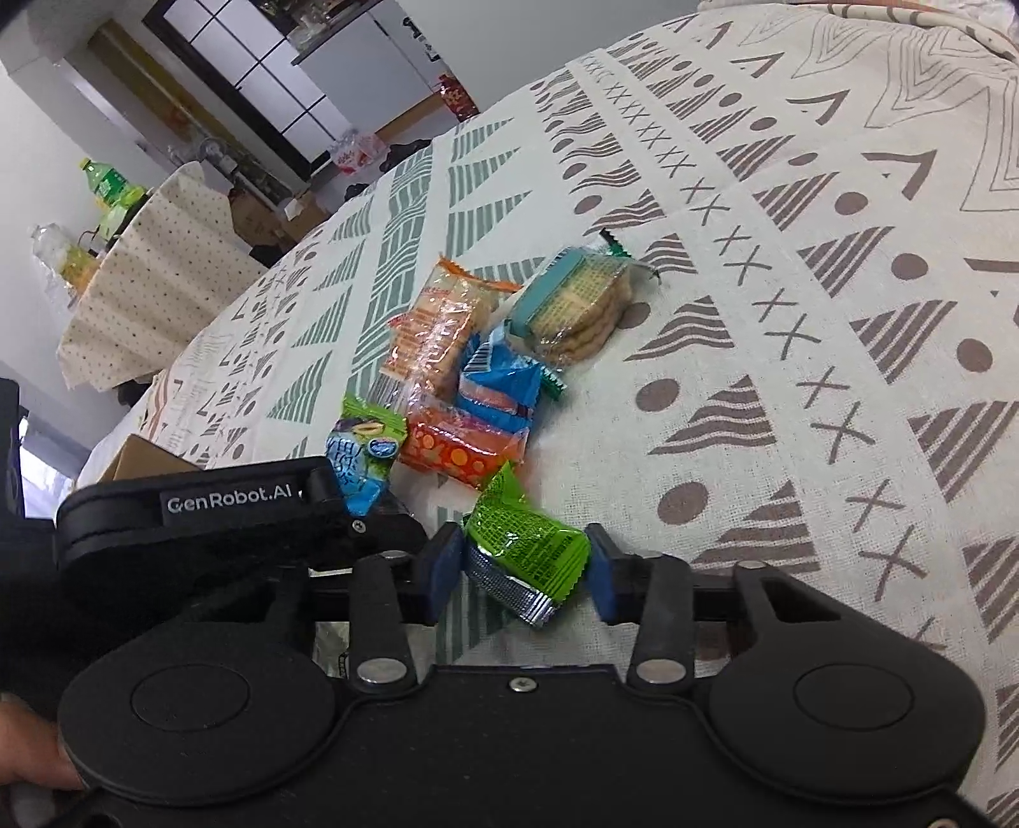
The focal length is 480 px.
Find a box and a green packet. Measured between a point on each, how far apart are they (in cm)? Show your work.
Box: at (139, 458), depth ≈ 23.7 cm
Green packet: at (546, 553), depth ≈ 12.4 cm
Gap across the image ≈ 25.7 cm
Depth gap = 23.7 − 12.4 = 11.3 cm
Straight-line distance = √(gap across the image² + depth gap²) = √(25.7² + 11.3²) = 28.1 cm
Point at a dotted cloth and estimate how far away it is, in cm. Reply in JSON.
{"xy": [175, 269], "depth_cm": 71.4}
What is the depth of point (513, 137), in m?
0.359
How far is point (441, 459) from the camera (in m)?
0.181
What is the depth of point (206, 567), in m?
0.097
